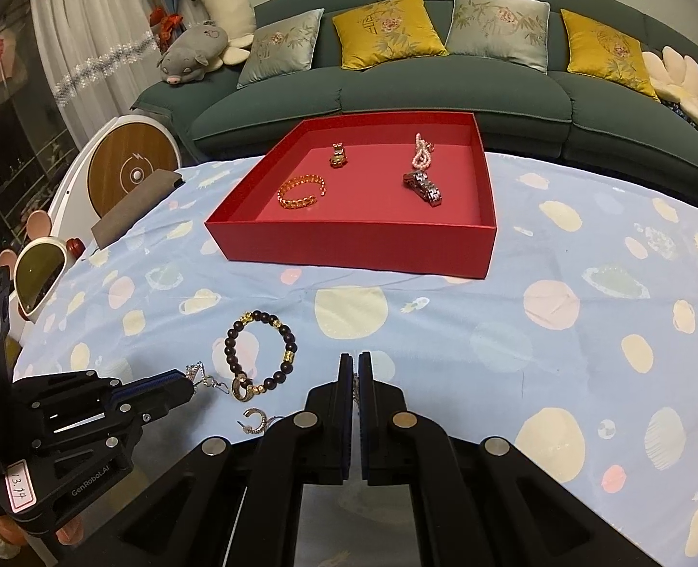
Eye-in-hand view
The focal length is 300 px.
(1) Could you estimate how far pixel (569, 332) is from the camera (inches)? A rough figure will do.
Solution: 6 inches
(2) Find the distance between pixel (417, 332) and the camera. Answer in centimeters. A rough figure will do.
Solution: 19 centimeters
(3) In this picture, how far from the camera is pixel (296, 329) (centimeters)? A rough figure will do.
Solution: 21 centimeters
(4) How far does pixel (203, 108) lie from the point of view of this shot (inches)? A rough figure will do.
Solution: 41 inches
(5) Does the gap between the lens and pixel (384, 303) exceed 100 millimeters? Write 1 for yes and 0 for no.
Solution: 1
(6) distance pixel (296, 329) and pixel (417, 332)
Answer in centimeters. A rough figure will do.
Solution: 9 centimeters
